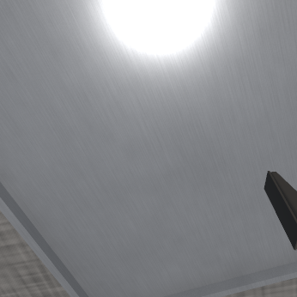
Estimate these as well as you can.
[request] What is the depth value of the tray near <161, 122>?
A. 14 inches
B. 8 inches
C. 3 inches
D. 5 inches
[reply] B
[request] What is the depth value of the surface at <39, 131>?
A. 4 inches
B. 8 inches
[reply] B
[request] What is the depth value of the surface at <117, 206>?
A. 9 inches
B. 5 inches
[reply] A
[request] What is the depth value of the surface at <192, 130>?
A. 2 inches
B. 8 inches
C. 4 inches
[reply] B
